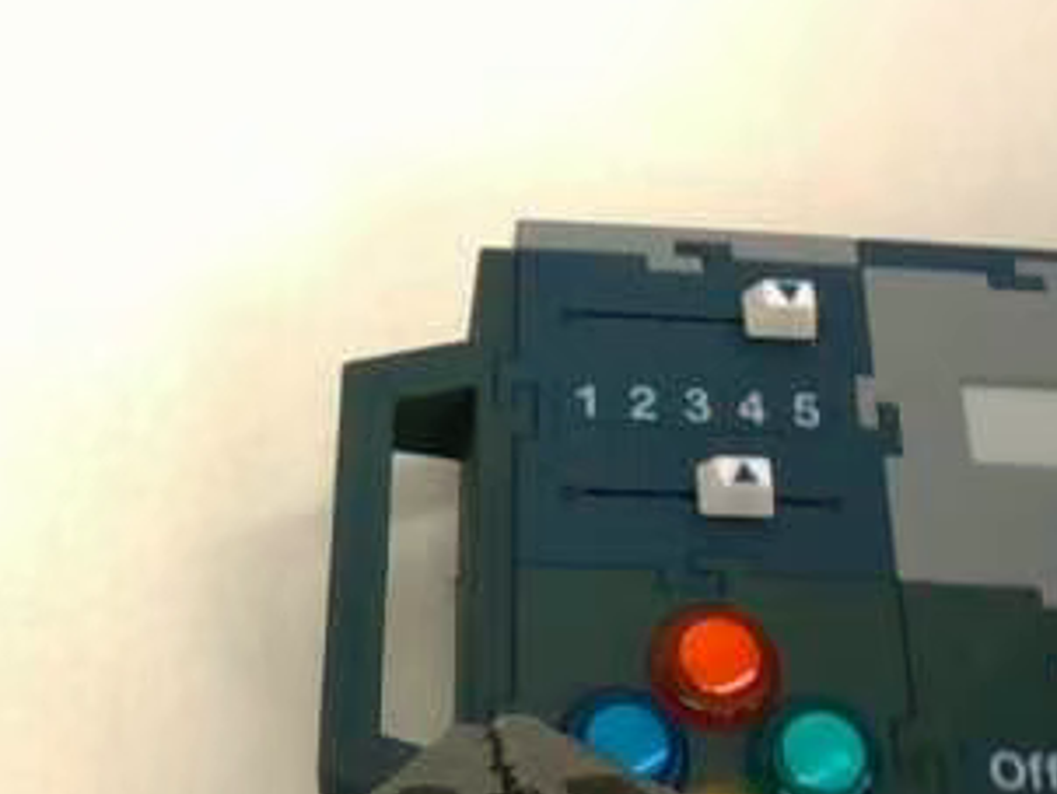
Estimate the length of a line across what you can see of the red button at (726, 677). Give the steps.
Physical size ~ 3.1 cm
Endpoints: (670, 620), (761, 712)
Apparent size = sqrt((761 - 670)**2 + (712 - 620)**2) = 129 px
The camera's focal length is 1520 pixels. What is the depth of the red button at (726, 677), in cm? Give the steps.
Depth = focal length * physical size / apparent size = 1520 * 3.1 / 129 = 36.5 cm
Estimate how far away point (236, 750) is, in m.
0.46
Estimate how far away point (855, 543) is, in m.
0.40
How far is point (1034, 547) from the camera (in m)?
0.40
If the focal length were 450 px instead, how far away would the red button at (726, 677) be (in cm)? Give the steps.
Depth = focal length * physical size / apparent size = 450 * 3.1 / 129 = 10.8 cm
